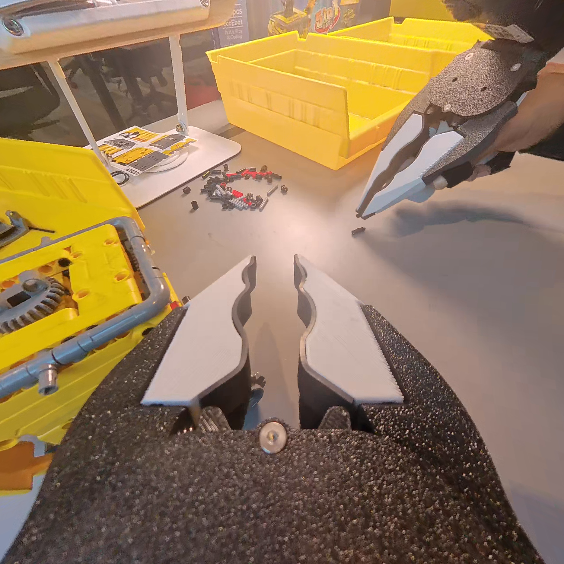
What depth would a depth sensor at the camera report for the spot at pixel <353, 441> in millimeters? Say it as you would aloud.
Fifty-one millimetres
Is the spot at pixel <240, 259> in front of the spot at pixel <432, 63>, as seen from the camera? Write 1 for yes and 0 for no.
1
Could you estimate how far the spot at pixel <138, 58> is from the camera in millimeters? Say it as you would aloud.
One thousand six hundred forty-five millimetres
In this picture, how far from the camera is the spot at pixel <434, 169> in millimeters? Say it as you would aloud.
Two hundred seventeen millimetres
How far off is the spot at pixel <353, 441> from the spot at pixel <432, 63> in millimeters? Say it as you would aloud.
Five hundred seventeen millimetres
